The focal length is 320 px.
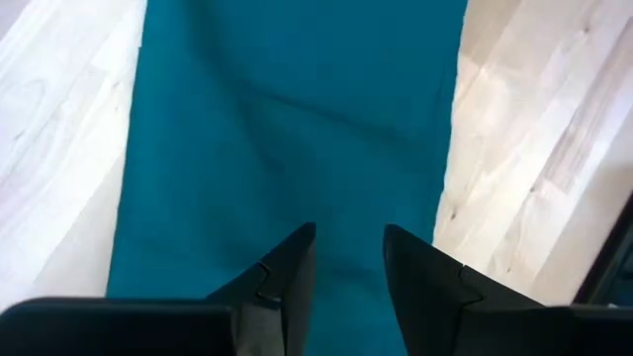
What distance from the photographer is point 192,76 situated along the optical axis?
219mm

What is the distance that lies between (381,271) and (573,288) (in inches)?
7.25

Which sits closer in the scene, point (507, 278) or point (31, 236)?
point (31, 236)

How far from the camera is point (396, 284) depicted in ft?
0.301

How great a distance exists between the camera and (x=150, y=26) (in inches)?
8.41

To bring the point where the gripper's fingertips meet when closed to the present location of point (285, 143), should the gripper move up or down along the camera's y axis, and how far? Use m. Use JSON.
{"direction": "up", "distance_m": 0.046}

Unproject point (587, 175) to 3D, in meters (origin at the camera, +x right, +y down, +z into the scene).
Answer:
(0.238, -0.005, 0.282)

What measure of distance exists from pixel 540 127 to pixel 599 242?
122mm

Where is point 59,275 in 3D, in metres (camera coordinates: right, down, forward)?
(-0.172, 0.062, 0.210)

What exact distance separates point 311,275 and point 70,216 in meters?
0.203

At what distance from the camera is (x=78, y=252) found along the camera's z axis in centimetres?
21.2

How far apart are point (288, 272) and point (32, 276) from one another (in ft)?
0.762

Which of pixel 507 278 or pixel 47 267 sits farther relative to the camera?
pixel 507 278

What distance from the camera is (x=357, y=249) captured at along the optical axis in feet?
0.806

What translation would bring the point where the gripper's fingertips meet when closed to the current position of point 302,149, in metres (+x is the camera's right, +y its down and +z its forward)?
(-0.023, -0.042, 0.126)

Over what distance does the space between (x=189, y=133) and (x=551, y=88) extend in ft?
0.974

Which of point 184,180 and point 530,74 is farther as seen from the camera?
point 530,74

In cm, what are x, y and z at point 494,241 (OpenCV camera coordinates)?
(14.7, 5.1, 26.7)

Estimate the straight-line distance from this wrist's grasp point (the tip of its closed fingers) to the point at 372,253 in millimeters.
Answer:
146

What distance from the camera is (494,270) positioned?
269 mm

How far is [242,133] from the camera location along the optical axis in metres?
0.226

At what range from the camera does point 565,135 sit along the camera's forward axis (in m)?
0.276

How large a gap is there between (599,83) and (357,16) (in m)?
0.226

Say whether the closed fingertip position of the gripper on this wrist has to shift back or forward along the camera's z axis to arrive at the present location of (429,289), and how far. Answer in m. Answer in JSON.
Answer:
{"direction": "back", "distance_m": 0.039}

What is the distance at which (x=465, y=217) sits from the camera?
0.262 metres
